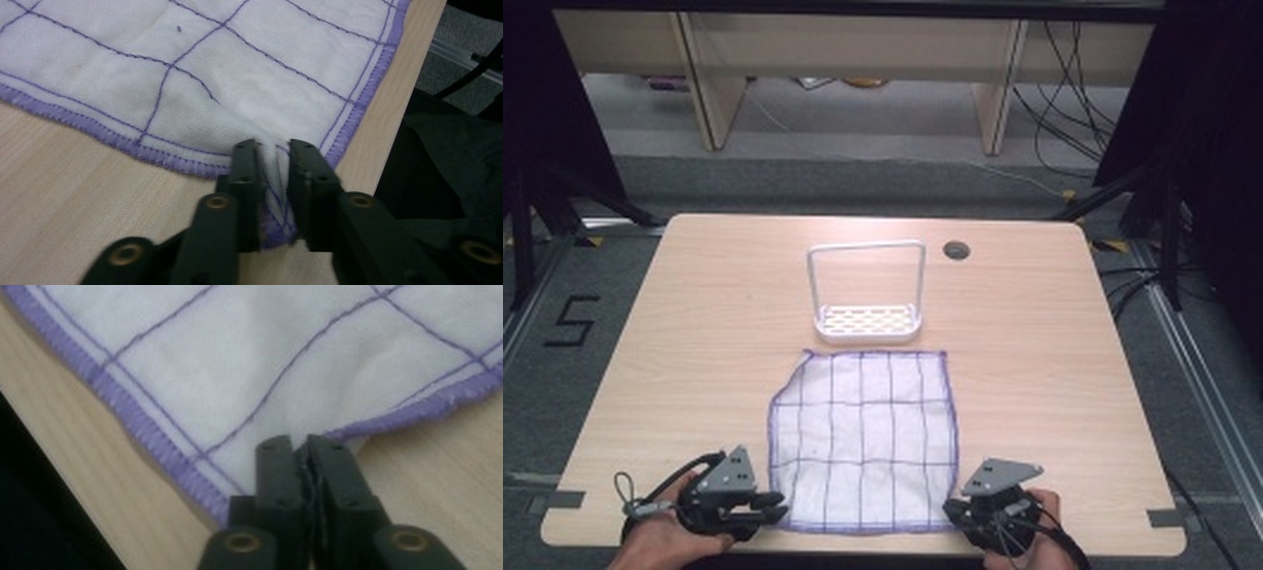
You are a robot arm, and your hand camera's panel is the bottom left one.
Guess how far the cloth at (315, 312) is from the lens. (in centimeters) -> 14.0
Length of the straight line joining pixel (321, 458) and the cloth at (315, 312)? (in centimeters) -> 6.6
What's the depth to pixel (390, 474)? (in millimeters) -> 117
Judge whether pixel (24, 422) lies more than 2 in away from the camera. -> yes
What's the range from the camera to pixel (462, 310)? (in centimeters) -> 13.5
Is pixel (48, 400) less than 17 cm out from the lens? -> yes
